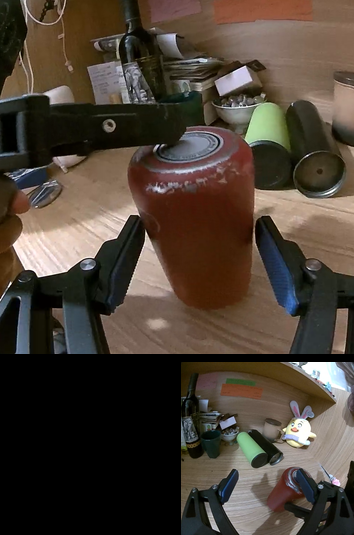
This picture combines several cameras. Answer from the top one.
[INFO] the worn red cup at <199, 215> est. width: 5.2cm
